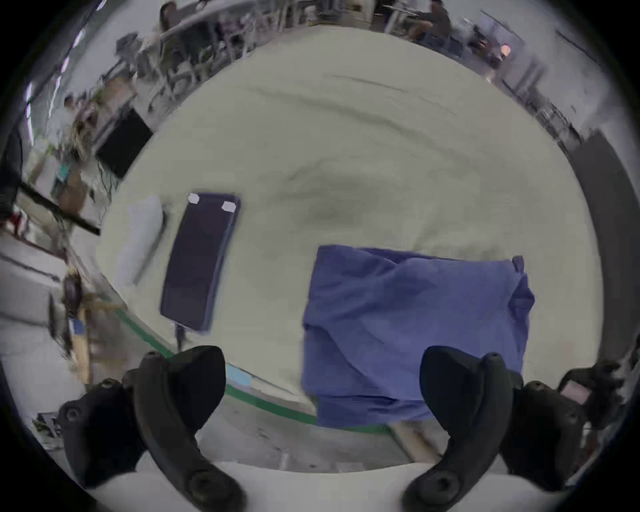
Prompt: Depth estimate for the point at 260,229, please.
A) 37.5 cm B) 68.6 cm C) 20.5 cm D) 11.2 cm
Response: C

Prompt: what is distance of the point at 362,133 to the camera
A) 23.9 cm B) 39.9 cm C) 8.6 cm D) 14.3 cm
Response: A

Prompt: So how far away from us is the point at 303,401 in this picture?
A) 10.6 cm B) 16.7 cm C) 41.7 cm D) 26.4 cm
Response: B

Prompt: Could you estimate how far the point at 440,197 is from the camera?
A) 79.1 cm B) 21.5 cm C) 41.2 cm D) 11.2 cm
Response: B

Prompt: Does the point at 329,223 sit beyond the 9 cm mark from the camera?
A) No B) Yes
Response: B

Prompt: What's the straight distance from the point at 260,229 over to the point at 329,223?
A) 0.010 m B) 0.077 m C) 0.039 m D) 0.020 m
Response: B

